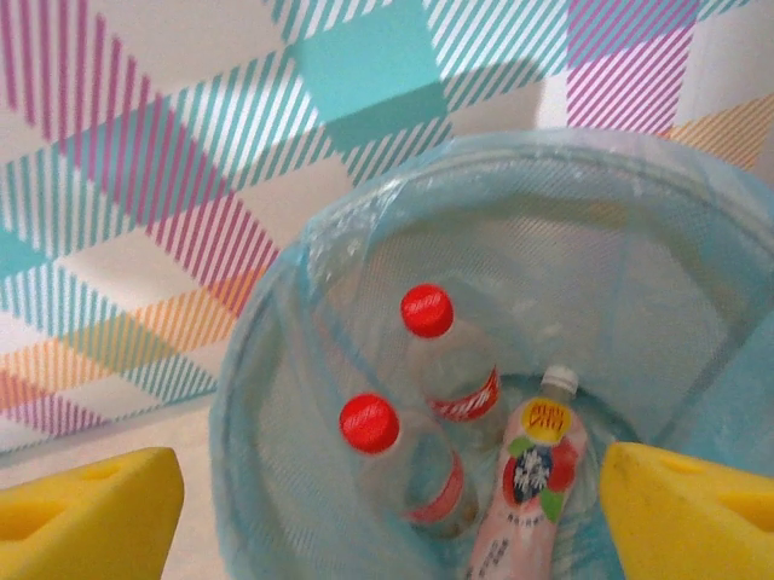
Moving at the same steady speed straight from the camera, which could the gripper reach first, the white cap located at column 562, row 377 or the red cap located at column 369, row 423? The red cap.
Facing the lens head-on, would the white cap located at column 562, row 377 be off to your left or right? Left.
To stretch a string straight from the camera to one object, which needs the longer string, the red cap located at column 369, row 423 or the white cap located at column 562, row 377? The white cap.
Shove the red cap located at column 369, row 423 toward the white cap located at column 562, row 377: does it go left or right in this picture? Right.
